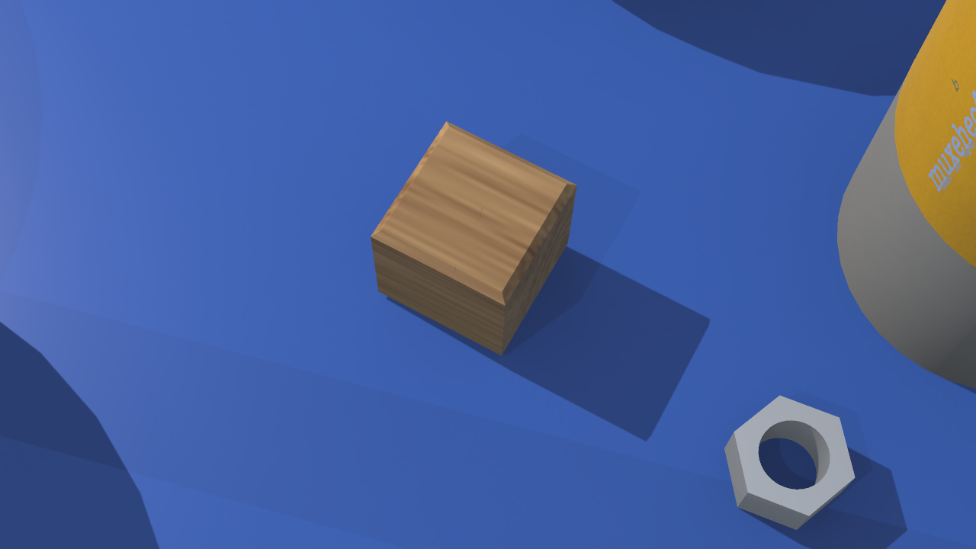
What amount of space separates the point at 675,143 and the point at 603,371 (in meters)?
0.052

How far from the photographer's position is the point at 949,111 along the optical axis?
0.209m

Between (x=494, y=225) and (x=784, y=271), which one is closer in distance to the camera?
(x=494, y=225)

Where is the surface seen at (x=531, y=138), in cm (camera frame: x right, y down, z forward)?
(0.9, -2.8, 27.8)

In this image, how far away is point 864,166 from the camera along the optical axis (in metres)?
0.255

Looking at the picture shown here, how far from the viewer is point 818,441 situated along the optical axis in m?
0.245

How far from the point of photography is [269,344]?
10.19 inches

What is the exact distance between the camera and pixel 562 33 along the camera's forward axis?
0.289 meters

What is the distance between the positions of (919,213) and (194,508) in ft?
0.447

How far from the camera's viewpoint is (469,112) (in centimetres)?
28.1

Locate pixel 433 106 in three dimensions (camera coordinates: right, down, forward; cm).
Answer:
(-1.1, -3.4, 28.1)

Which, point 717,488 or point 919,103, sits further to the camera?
point 717,488

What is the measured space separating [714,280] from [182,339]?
102 mm

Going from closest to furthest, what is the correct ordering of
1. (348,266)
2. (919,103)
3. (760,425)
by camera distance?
(919,103)
(760,425)
(348,266)

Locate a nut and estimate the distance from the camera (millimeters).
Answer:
(807, 434), 247 millimeters

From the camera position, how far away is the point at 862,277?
25.8 centimetres

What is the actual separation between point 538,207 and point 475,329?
27mm

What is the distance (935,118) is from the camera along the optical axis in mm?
214
